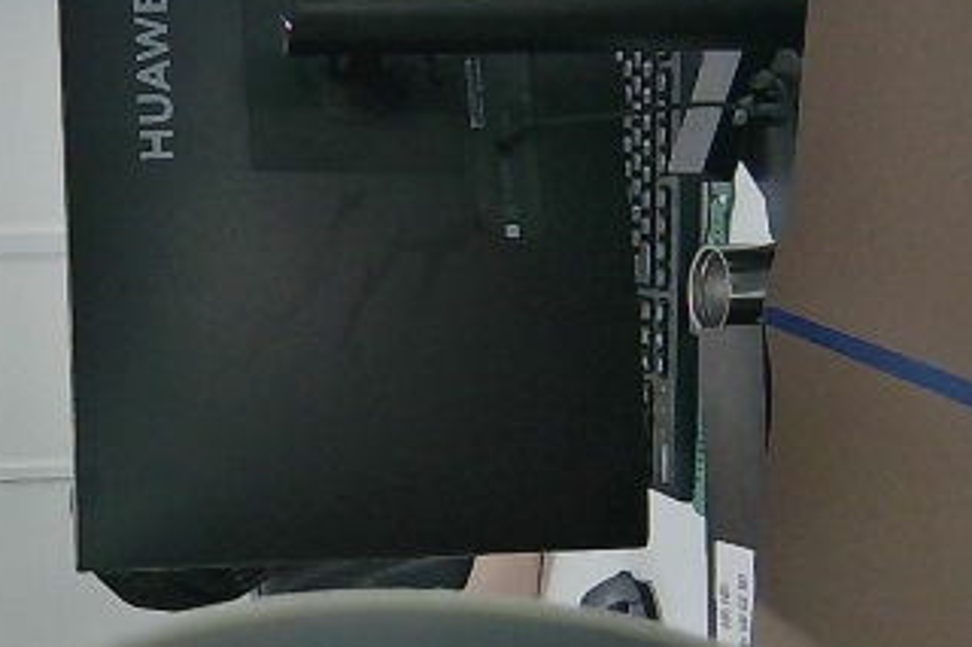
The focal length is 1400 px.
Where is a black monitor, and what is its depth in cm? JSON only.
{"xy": [359, 314], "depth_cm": 75.0}
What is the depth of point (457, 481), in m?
0.751
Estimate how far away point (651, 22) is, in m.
0.711
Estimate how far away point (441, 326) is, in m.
0.760
